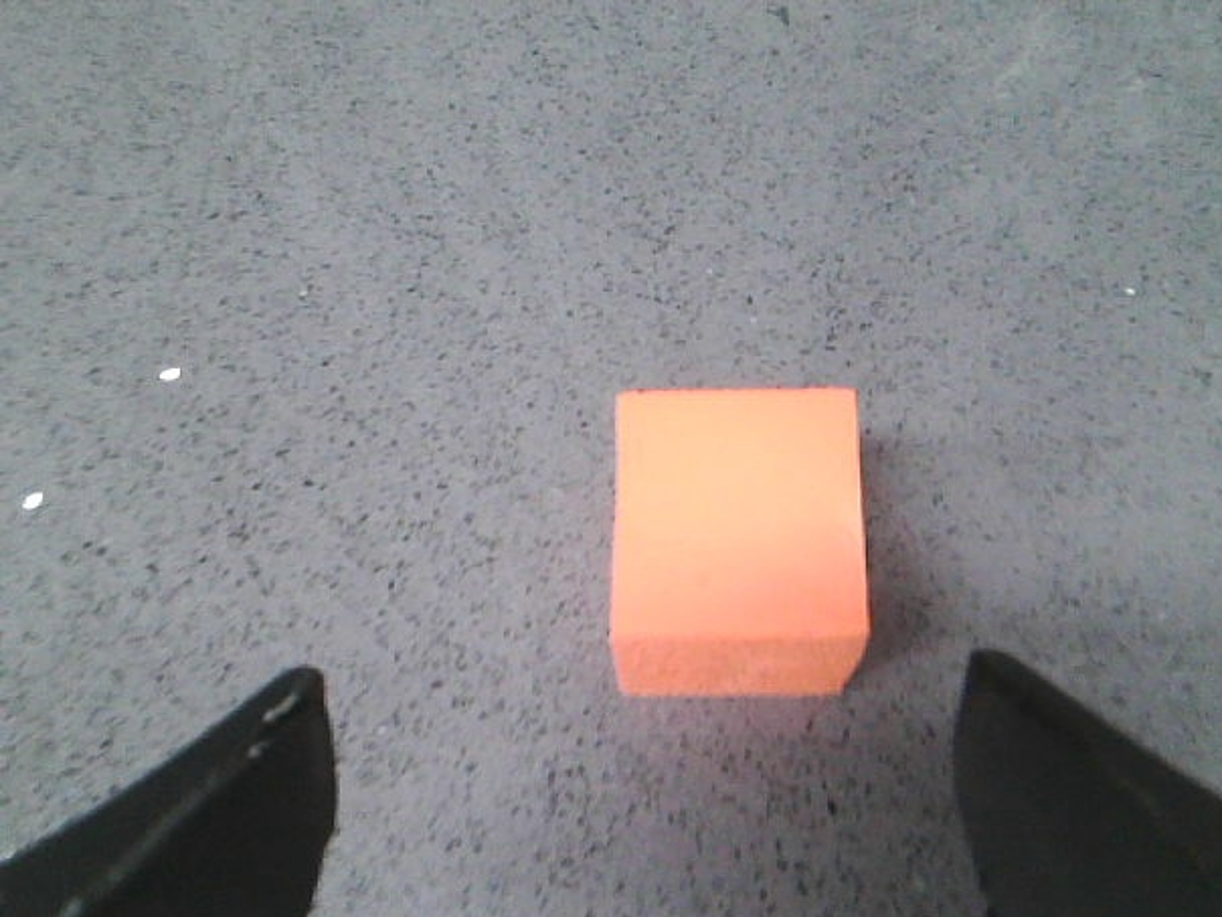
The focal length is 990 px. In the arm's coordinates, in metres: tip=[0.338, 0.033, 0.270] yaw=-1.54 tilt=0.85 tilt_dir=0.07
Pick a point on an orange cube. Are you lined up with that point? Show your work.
Orange cube: pixel (739, 567)
Going straight down, the gripper lands at: (695, 880)
Offset right in the image ≈ 0.014 m
Offset up in the image ≈ 0.059 m
Image right, in the arm's axes = (cos(yaw), sin(yaw)) = (cos(-1.54), sin(-1.54)) = (0.031, -1.000)
Image up, in the arm's axes = (-sin(yaw), cos(yaw)) = (1.000, 0.031)
Move = offset right * image right + offset up * image up = 0.014 * (0.031, -1.000) + 0.059 * (1.000, 0.031) = (0.059, -0.012) m
Target = tip + move = (0.338, 0.033) + (0.059, -0.012) = (0.397, 0.021) m
Length of the move = sqrt(0.059^2 + (-0.012)^2) = 0.060 m
Lined up (within 0.02 m)? 0.060 >= 0.02, so no
